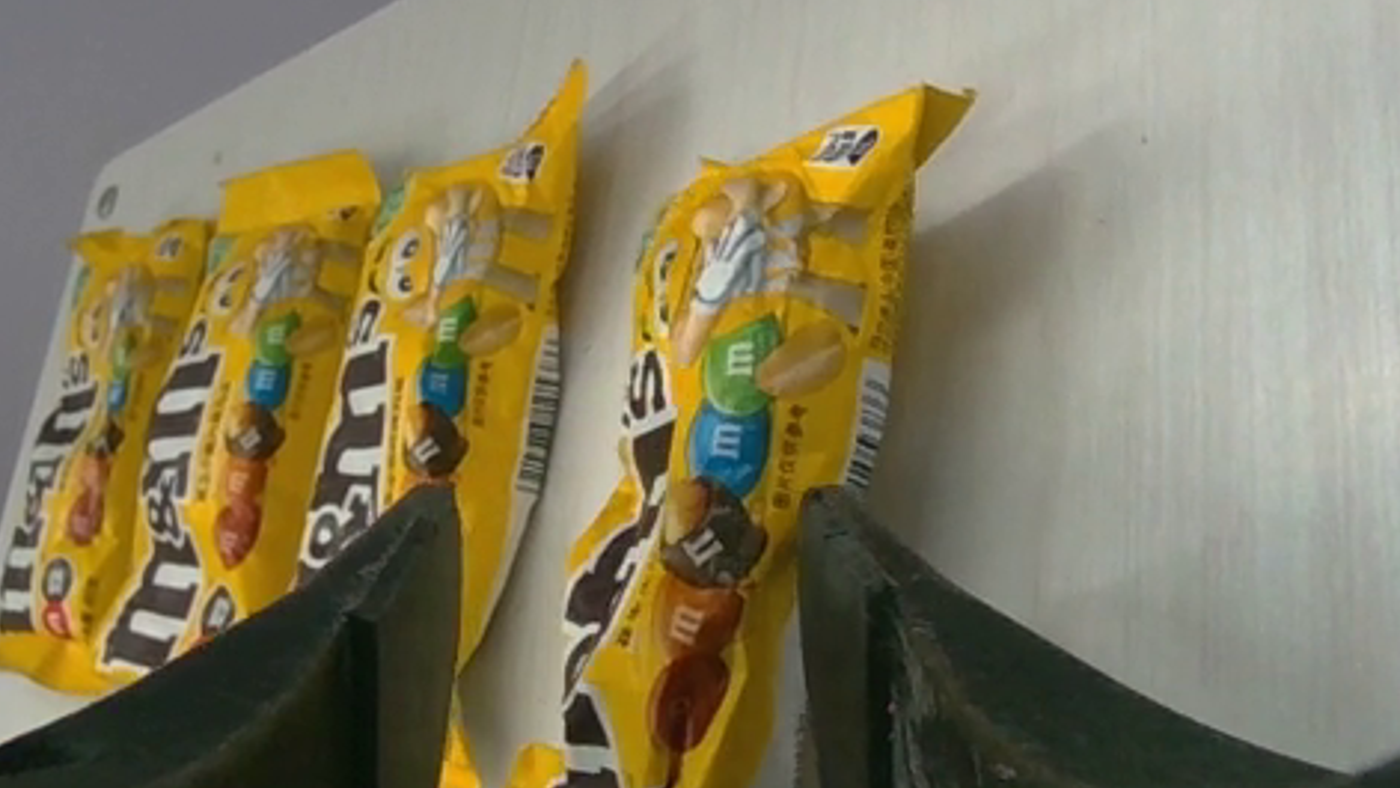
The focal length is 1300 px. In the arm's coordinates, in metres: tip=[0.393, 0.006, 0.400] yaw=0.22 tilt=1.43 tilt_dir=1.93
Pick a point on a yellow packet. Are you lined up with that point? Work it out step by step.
Yellow packet: at (771, 269)
Where the gripper would land, going straight down: (671, 525)
Error right in the image ≈ 0.015 m
Error up in the image ≈ 0.030 m
Image right, in the arm's axes = (cos(yaw), sin(yaw)) = (cos(0.22), sin(0.22)) = (0.976, 0.218)
Image up, in the arm's axes = (-sin(yaw), cos(yaw)) = (-0.218, 0.976)
Move = error right × image right + error up × image up = 0.015 × (0.976, 0.218) + 0.030 × (-0.218, 0.976) = (0.008, 0.033) m
New position = tip + move = (0.393, 0.006) + (0.008, 0.033) = (0.401, 0.039) m
Distance to move = √(0.008² + 0.033²) = 0.034 m
Lined up (within 0.02 m)? 0.034 ≥ 0.02, so no
